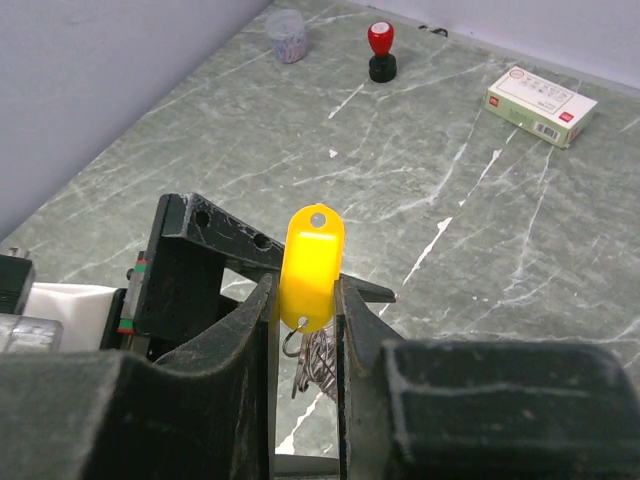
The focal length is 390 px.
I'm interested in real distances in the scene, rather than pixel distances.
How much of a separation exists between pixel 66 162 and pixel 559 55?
740 millimetres

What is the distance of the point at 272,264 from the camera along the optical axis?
191 mm

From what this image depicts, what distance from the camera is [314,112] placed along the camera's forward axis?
570mm

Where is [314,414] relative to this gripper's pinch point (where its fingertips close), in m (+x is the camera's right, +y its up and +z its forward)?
(-0.010, -0.156, 0.232)

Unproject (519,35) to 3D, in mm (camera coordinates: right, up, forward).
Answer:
(274, 288, 555)

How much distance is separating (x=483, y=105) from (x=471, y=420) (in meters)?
0.563

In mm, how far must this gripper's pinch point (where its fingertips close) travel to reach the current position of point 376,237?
315

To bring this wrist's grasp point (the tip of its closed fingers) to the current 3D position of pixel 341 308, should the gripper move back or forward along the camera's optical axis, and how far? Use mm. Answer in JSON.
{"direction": "back", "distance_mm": 37}

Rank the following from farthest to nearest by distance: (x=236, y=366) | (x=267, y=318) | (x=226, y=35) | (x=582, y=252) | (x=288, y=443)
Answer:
1. (x=226, y=35)
2. (x=582, y=252)
3. (x=288, y=443)
4. (x=267, y=318)
5. (x=236, y=366)

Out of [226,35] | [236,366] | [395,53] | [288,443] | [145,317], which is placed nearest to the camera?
[236,366]

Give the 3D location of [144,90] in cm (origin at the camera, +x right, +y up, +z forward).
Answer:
(-30.1, 24.1, 64.2)

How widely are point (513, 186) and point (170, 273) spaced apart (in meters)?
0.414

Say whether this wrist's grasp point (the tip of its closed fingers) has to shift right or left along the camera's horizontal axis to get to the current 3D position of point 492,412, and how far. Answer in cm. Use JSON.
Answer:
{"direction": "right", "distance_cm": 1.6}

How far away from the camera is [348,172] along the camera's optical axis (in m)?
0.509

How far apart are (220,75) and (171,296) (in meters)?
0.575

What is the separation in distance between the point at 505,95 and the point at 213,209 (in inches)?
17.16

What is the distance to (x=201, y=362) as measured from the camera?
0.228 ft

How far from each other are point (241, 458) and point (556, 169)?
1.615ft

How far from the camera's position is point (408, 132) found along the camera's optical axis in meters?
0.522

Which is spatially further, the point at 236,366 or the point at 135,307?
the point at 135,307

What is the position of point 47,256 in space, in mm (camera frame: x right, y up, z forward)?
(-386, -27, 536)

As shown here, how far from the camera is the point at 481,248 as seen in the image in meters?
0.429

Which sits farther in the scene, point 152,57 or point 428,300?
point 152,57

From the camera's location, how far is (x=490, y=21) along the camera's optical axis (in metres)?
0.566

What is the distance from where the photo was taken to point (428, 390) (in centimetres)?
3.7

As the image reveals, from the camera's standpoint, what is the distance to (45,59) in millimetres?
516

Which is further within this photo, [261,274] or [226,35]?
[226,35]
